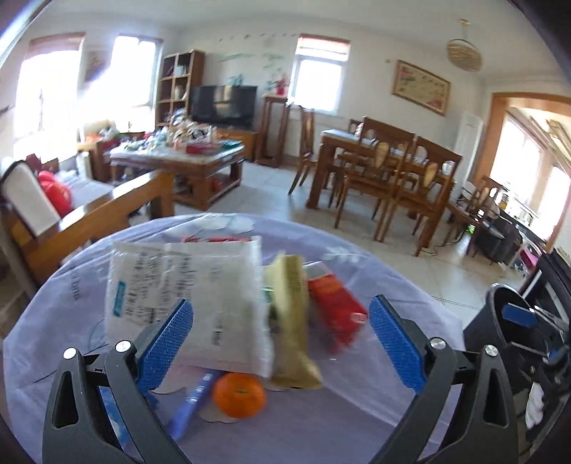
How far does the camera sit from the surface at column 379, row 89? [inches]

Approximately 100.5 in.

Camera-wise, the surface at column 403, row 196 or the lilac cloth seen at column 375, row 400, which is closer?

The lilac cloth seen at column 375, row 400 is closer to the camera.

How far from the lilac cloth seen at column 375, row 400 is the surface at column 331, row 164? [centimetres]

About 207.1 cm.

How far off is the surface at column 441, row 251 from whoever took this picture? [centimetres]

Approximately 193.0 cm.

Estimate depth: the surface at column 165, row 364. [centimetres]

Maybe 7.2 cm.

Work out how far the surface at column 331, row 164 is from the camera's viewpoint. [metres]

The surface at column 331, row 164 sits about 1.989 m away.

